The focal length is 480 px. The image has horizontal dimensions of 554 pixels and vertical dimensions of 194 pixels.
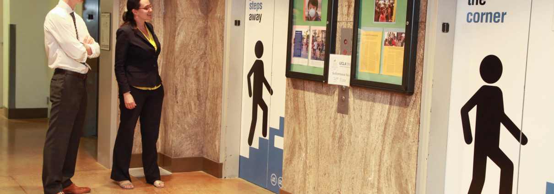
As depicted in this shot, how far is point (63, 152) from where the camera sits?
11.8ft

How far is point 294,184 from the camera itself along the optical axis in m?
3.84

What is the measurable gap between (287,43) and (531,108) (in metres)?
1.88

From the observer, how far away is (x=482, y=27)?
2660mm

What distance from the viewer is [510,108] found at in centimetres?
257

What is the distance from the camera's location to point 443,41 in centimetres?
273

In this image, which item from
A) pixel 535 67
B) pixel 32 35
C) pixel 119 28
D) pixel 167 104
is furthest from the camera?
pixel 32 35

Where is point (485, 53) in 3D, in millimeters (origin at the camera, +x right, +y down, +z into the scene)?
(1159, -242, 2658)

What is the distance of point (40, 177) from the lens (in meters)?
4.36

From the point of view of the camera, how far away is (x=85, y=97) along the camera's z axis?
369 centimetres

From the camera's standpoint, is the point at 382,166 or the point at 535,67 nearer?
the point at 535,67

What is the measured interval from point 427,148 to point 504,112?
1.51ft

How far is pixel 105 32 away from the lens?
479cm

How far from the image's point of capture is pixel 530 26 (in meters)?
2.48

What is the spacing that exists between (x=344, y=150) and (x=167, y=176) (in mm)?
2056

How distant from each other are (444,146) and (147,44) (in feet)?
8.16

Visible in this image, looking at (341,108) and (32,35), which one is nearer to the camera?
(341,108)

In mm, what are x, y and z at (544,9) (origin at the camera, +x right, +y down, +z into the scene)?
(1355, -441, 2426)

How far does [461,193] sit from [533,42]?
3.10ft

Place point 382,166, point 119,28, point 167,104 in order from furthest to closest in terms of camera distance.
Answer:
point 167,104 > point 119,28 > point 382,166

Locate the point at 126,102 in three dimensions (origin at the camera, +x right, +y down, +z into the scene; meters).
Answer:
(-1.22, 0.04, 3.87)

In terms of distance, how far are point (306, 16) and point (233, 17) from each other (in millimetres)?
1037
